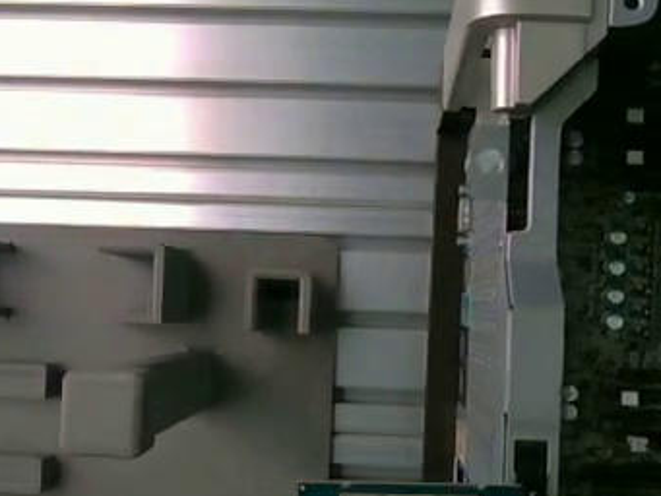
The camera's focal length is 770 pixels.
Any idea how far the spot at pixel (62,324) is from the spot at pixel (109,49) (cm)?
14.9
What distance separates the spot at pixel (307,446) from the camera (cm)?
39.2
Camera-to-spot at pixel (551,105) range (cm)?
24.7
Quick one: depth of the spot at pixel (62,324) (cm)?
40.4
